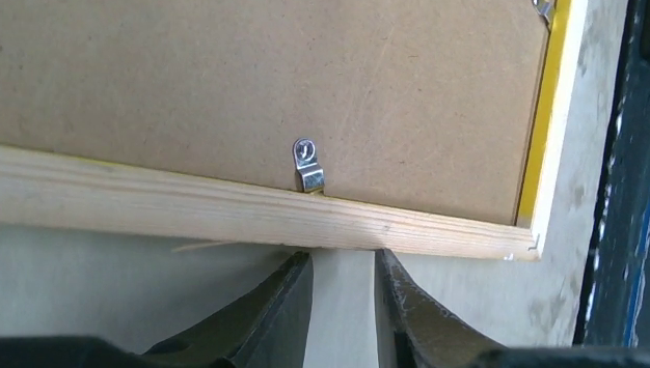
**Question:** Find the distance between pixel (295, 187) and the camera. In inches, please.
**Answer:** 5.8 inches

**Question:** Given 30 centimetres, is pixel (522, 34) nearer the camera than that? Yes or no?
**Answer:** yes

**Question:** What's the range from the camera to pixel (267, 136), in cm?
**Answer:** 14.1 centimetres

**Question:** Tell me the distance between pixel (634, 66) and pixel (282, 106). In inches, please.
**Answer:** 9.9 inches

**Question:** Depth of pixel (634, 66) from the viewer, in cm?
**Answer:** 26.8 centimetres

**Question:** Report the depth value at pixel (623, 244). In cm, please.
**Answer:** 28.3 centimetres

